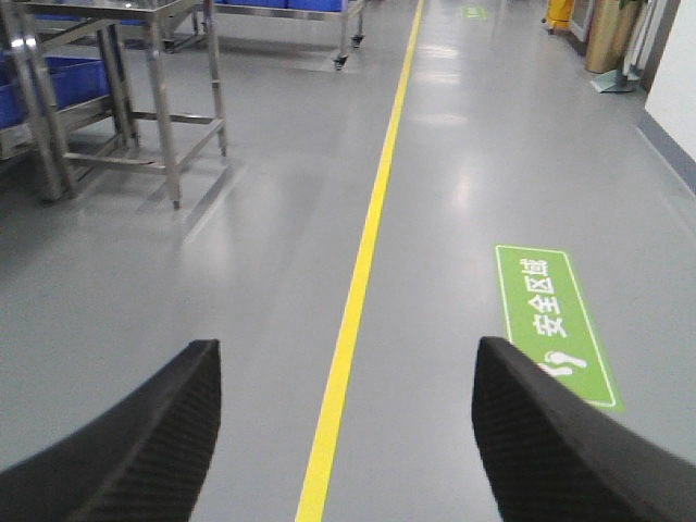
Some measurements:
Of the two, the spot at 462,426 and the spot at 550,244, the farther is the spot at 550,244.
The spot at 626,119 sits 3.33 m from the camera.
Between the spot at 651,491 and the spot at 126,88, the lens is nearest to the spot at 651,491.
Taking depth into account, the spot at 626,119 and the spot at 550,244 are 1.73 m apart.
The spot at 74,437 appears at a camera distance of 0.09 m.
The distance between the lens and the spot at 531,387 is 0.10 m.
